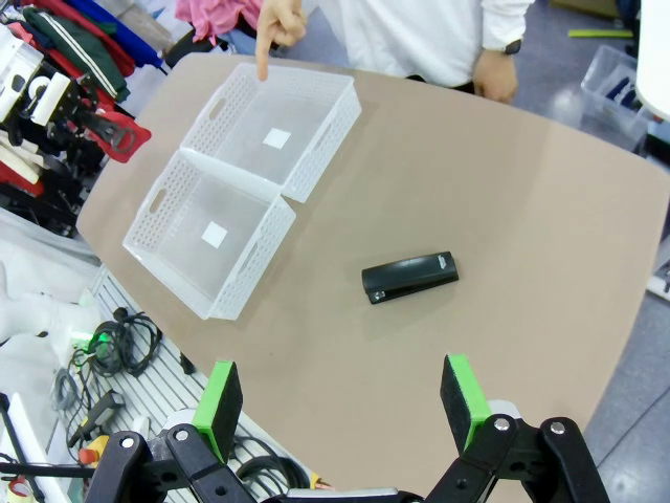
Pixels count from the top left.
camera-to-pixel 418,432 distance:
16.7 in
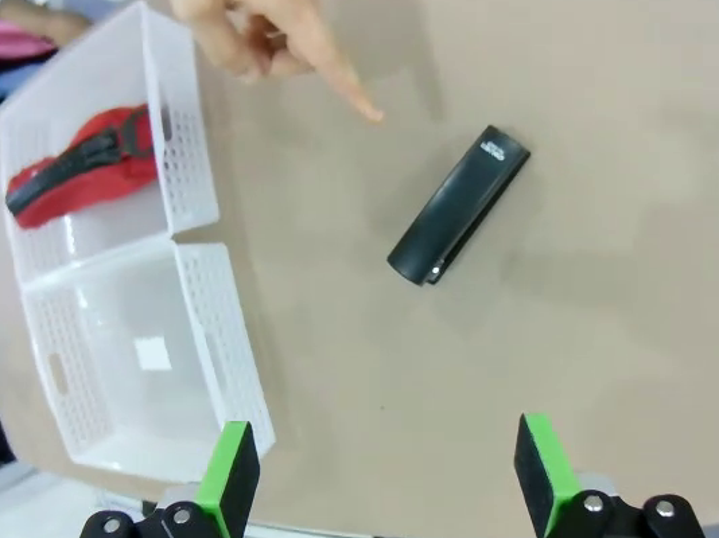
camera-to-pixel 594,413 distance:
12.7 in
